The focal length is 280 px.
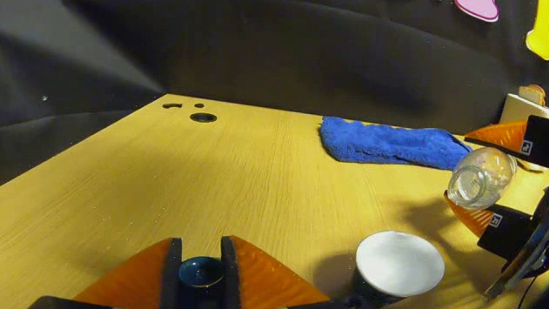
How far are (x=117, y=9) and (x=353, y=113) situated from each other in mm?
634

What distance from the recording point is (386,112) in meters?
0.650

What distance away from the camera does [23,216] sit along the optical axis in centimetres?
19.7

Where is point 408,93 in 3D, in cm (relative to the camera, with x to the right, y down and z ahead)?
(33.0, -14.6, 60.7)

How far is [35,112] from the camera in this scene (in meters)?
0.513

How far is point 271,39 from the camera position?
55.7 centimetres

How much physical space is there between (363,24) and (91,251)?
61.9 centimetres

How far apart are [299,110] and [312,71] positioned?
114 millimetres

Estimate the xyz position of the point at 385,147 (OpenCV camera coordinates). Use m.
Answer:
(0.210, -0.007, 0.498)

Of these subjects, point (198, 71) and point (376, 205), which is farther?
point (198, 71)

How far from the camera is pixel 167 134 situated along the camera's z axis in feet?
1.590

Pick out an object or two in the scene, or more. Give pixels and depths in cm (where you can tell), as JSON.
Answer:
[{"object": "small dark teacup lid", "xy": [201, 275]}, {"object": "blue cloth", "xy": [391, 143], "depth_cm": 52.3}, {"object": "water bottle", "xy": [478, 178]}, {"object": "wooden table", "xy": [125, 186], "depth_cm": 30.5}]

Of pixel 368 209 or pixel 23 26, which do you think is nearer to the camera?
pixel 368 209

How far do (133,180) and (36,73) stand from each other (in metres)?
0.491

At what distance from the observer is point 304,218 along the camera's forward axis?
0.316 meters

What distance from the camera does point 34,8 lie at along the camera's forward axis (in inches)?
15.37

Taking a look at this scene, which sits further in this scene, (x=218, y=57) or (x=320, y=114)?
(x=320, y=114)

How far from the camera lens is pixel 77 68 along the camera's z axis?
539mm
